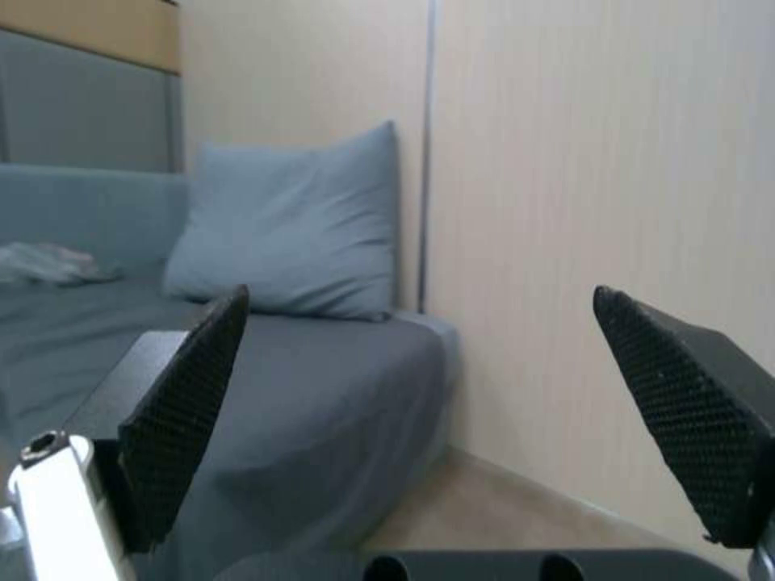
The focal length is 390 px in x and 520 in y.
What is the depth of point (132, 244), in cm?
145.4
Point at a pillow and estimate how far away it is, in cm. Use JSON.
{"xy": [291, 224], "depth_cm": 103.8}
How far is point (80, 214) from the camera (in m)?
1.34
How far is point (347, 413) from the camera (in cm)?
62.8
